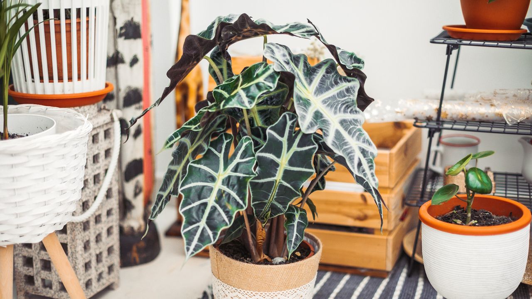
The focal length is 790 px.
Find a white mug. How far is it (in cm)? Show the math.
Location: (454, 149)
Endpoints: (429, 166), (475, 136)
Apparent size = sqrt((475 - 429)^2 + (166 - 136)^2) = 55 px
Physical size: about 11.3 cm
Depth = focal length * physical size / apparent size = 790 * 11.3 / 55 = 162.3 cm
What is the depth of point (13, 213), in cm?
117.1
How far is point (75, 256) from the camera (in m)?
1.440
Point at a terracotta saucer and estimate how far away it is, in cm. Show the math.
Location: (62, 97)
Endpoints: (13, 98), (112, 90)
Apparent size = sqrt((112 - 13)^2 + (98 - 90)^2) = 99 px
Physical size: about 17.1 cm
Depth = focal length * physical size / apparent size = 790 * 17.1 / 99 = 136.5 cm
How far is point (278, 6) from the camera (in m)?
1.816
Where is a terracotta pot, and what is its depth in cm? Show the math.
Location: (60, 48)
Endpoints: (50, 79), (70, 20)
Apparent size = sqrt((70 - 50)^2 + (79 - 20)^2) = 62 px
Physical size: about 10.9 cm
Depth = focal length * physical size / apparent size = 790 * 10.9 / 62 = 138.9 cm
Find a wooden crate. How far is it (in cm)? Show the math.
Location: (363, 244)
Endpoints: (323, 249), (414, 225)
Apparent size = sqrt((414 - 323)^2 + (249 - 225)^2) = 94 px
Physical size: about 18.7 cm
Depth = focal length * physical size / apparent size = 790 * 18.7 / 94 = 157.2 cm
